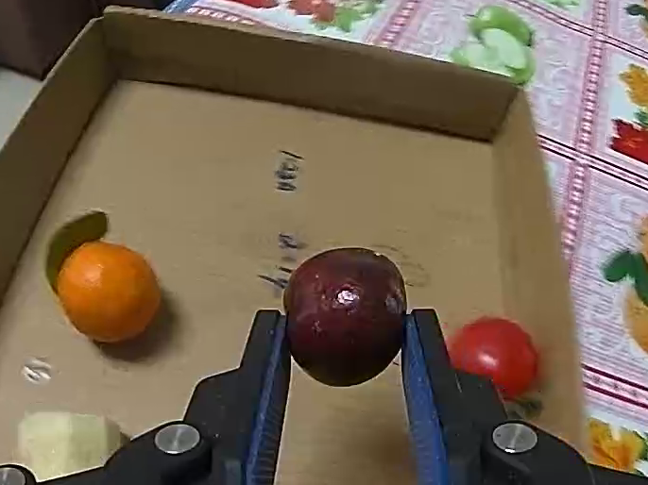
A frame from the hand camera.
1. If a strip of tape covers one side edge of the picture far enough to hide the dark red round fruit at (345, 319) but not the red tomato at (496, 357), which edge is it on: left or right?
Left
2. Going straight to the red tomato at (496, 357) from the dark red round fruit at (345, 319), does the wrist move toward the image's left or right side?
Right
